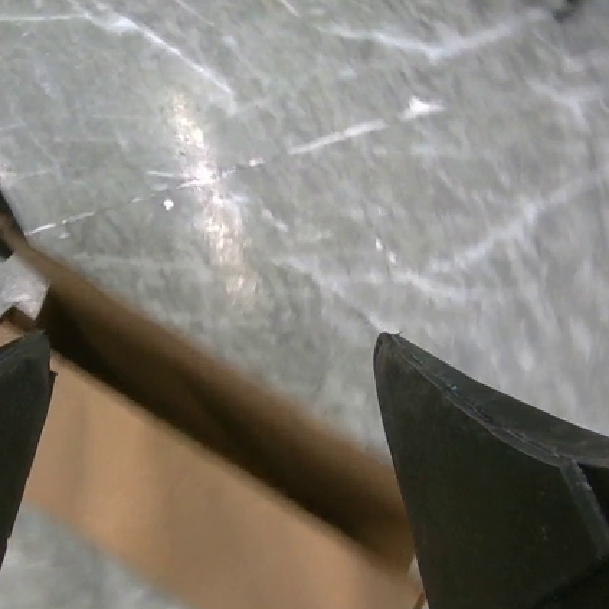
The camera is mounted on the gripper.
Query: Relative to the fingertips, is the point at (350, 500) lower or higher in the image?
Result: Lower.
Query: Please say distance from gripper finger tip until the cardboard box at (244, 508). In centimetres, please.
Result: Around 7.5cm.
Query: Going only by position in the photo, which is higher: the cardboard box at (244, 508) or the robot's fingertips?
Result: The robot's fingertips.
